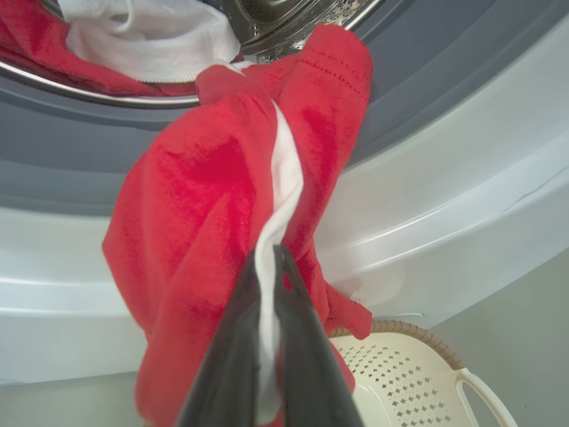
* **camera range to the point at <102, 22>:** 14.4 cm
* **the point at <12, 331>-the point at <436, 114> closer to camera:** the point at <436, 114>
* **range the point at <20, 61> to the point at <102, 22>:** 5.2 cm
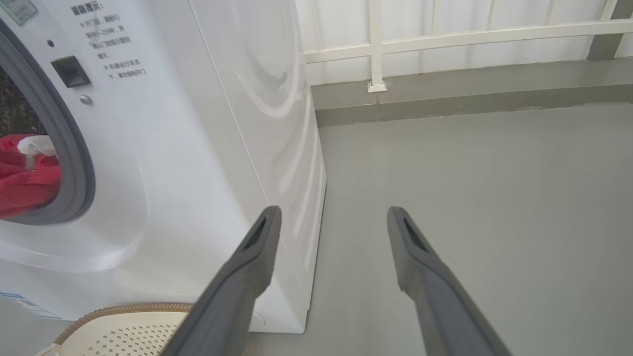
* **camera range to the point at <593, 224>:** 55.7 cm
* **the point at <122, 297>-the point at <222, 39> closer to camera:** the point at <222, 39>
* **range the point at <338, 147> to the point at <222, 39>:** 75.9 cm
